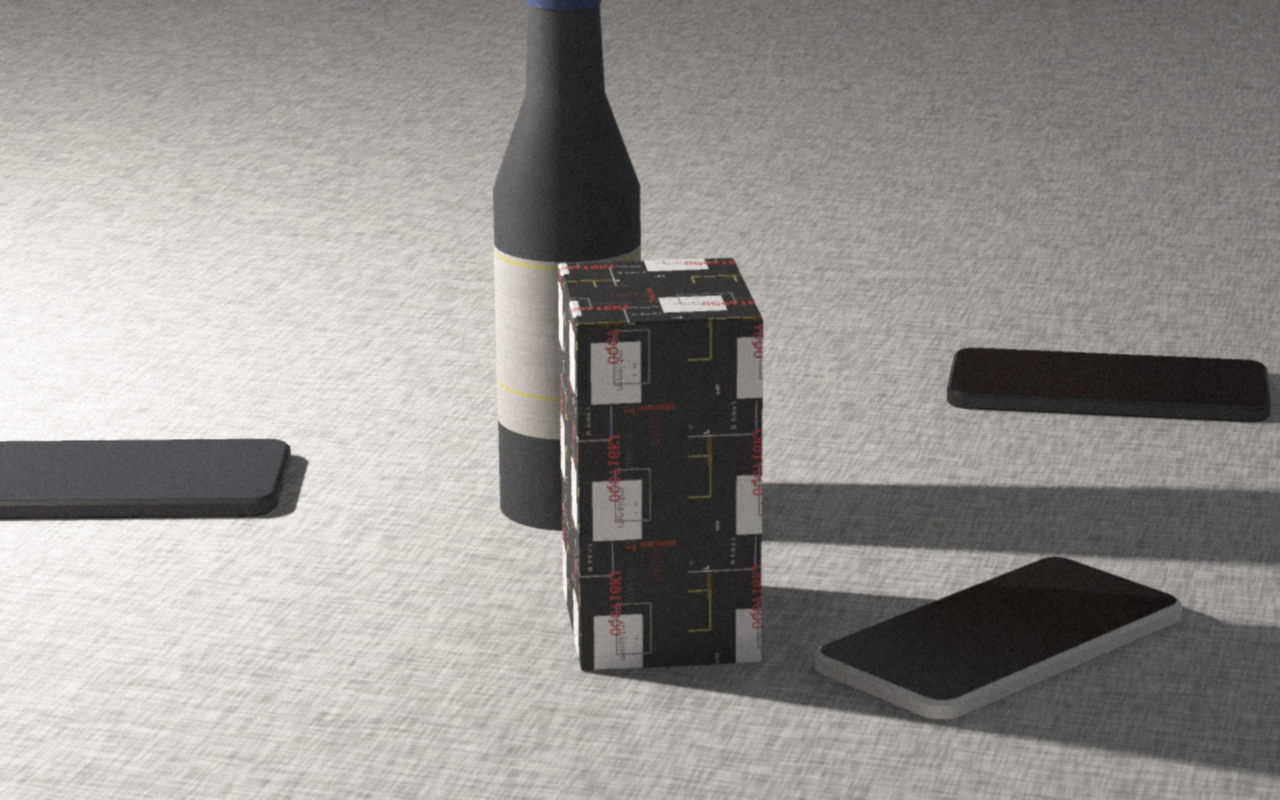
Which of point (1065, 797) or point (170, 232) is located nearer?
point (1065, 797)

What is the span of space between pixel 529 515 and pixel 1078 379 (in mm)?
297

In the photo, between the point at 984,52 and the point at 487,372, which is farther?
the point at 984,52

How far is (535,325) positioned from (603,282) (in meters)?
0.11

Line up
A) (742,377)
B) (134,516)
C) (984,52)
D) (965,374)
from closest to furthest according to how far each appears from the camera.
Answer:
(742,377) < (134,516) < (965,374) < (984,52)

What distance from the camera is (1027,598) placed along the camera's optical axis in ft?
3.75

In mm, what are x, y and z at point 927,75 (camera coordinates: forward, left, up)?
(2026, -194, 219)

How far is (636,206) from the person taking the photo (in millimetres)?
1210

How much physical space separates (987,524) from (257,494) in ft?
1.00

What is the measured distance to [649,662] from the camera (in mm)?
1102

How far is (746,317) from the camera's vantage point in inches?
41.86

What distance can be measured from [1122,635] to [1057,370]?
305 millimetres

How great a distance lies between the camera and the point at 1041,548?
1212 millimetres

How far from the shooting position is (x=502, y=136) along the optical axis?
1.87 m

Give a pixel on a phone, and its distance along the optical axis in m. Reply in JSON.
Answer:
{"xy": [1109, 384], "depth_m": 1.382}

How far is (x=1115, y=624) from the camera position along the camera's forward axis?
1.12 m

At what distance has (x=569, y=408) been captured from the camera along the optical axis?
43.45 inches

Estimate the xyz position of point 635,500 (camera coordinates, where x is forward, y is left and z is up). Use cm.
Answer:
(108.0, 0.2, -3.6)
